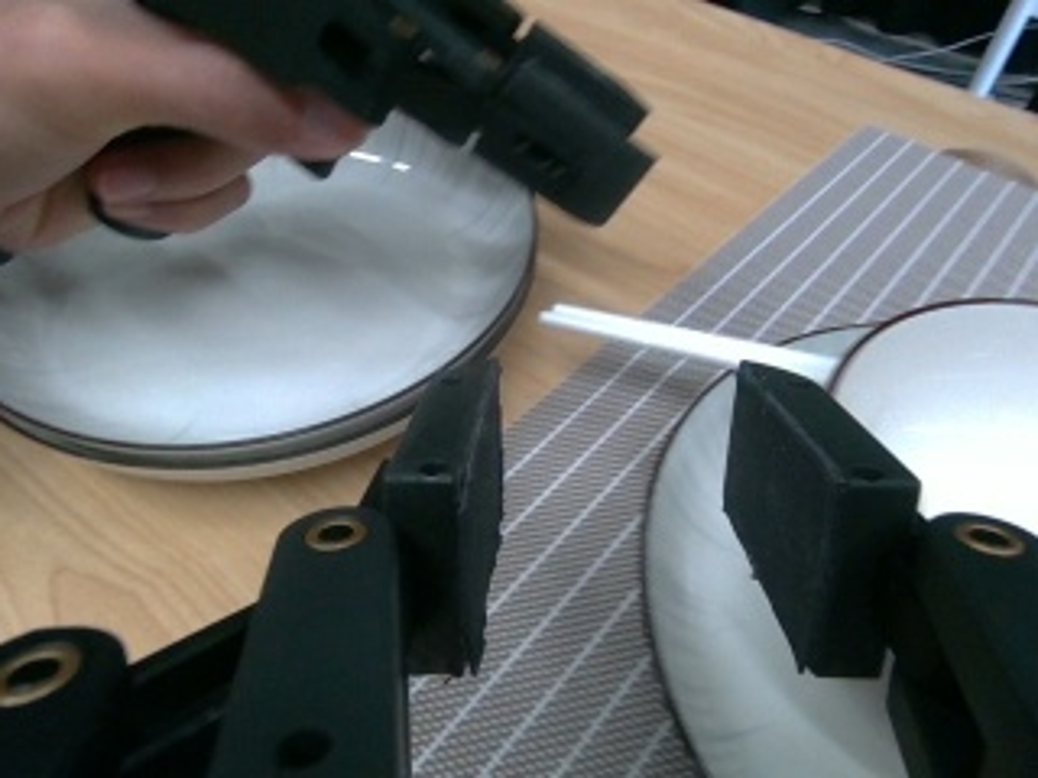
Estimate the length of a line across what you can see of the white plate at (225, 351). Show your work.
Physical size ≈ 15.6 cm
Opposite edges: (12, 423), (534, 217)
Size in pixels = √((534 − 12)² + (423 − 217)²) = 561 px
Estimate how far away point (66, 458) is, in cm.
21.0
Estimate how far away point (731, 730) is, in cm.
15.4
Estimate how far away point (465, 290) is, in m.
0.243
